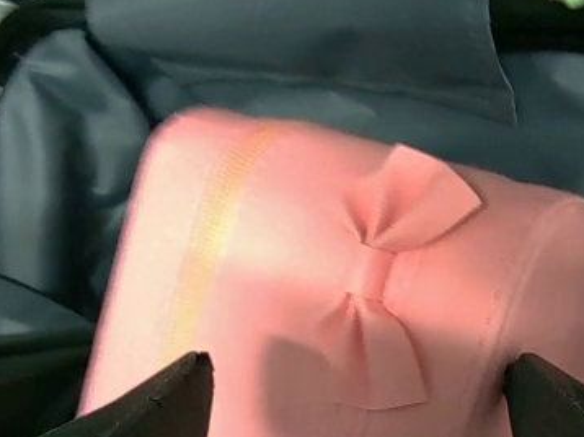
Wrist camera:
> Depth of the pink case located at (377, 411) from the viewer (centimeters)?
16.9 centimeters, roughly.
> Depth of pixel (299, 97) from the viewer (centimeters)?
33.4 centimeters, roughly.
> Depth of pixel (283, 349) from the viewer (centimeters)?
18.4 centimeters, roughly.
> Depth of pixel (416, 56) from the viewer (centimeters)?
23.7 centimeters, roughly.
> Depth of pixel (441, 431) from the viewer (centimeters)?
15.9 centimeters, roughly.
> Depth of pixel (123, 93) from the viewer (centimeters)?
37.7 centimeters, roughly.
